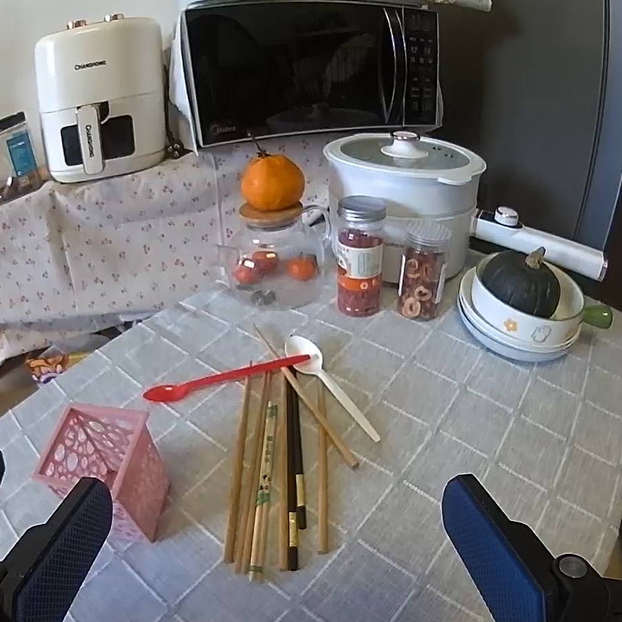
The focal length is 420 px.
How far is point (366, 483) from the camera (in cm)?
36.1
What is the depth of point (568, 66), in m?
0.464
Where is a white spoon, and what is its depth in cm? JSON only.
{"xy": [297, 346], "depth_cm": 49.1}
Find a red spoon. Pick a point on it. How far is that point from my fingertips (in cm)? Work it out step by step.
Where the fingertips would meet: pixel (282, 478), depth ≈ 12.9 cm
Red spoon: pixel (164, 392), depth ≈ 44.9 cm
Ahead = object depth − fingertip depth = 44.9 − 12.9 = 32.0 cm
Right of the fingertips ≈ -12.6 cm
Down from the fingertips ≈ -0.3 cm
Total distance = √(ahead² + right² + down²) = √(32.0² + (-12.6)² + (-0.3)²) = 34.4 cm
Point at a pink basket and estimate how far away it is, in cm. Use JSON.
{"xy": [107, 444], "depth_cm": 34.1}
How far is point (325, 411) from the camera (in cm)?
42.6
